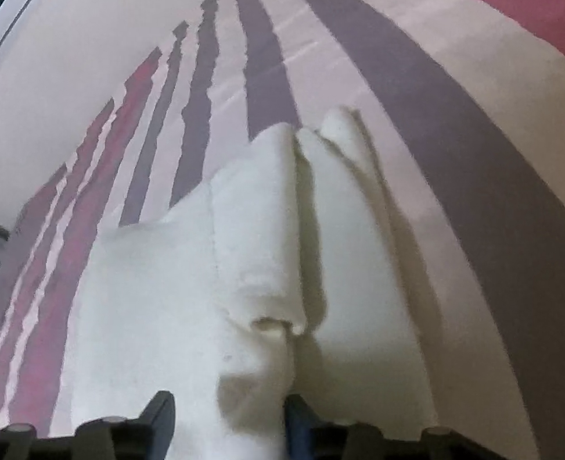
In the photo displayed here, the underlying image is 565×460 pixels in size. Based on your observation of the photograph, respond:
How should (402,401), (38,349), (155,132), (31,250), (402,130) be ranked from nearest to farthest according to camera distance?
(402,401)
(402,130)
(38,349)
(155,132)
(31,250)

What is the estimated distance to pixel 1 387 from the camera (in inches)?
19.54

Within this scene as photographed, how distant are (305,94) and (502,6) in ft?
0.552

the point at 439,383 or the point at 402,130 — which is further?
the point at 402,130

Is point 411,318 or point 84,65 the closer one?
point 411,318

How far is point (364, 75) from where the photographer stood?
29.3 cm

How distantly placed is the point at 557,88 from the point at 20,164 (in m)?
1.465

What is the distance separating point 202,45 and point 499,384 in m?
0.736

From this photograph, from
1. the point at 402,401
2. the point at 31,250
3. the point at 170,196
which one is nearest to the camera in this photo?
the point at 402,401

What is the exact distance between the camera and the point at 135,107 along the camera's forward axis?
84.7 cm

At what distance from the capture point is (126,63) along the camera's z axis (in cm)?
111.7

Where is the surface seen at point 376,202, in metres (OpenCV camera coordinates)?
(0.043, -0.013, 0.195)

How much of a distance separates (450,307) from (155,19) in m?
1.149

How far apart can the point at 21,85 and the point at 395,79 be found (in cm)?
122.5

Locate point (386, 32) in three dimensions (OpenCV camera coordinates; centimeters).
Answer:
(8.4, -15.8, 31.2)

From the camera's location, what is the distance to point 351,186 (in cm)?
19.6

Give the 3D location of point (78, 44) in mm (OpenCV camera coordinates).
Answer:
(-548, -549, 1052)

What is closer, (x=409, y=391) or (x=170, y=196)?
(x=409, y=391)

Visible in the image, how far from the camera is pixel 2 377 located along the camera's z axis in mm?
520

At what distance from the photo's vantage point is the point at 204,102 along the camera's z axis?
50.7 cm

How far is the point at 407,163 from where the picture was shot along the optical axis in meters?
0.219

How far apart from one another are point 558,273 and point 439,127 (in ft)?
0.358

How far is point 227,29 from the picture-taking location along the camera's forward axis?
0.671 m
